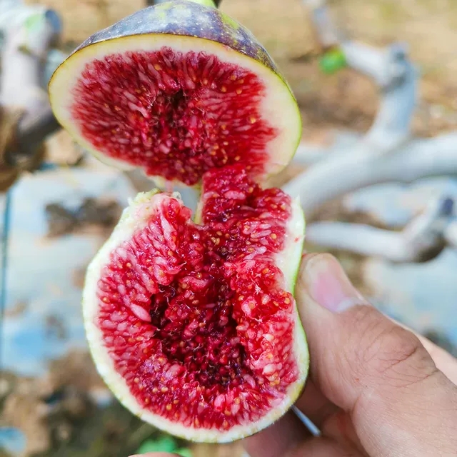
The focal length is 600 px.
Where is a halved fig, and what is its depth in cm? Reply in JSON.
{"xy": [201, 309], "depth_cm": 13.1}
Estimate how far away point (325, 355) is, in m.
0.128
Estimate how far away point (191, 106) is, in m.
0.129
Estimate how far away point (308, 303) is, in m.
0.131
